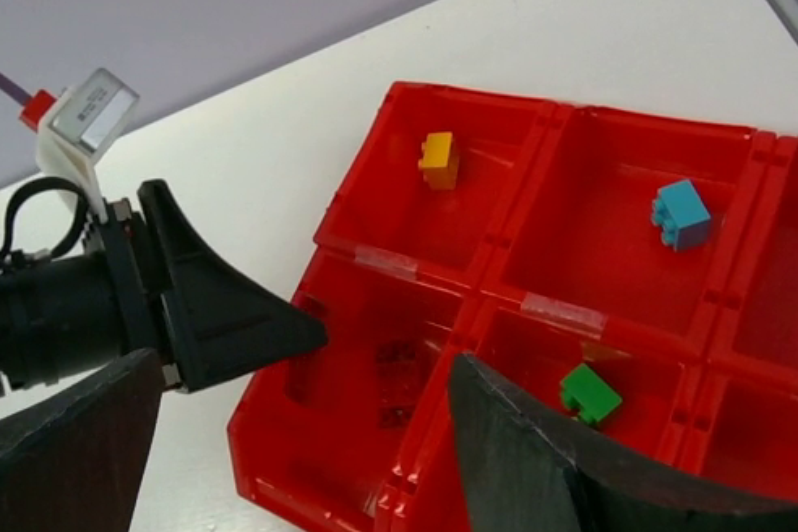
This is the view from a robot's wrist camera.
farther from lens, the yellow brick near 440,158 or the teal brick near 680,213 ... The yellow brick
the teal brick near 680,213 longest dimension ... 4.3cm
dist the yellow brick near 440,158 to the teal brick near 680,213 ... 16.7cm
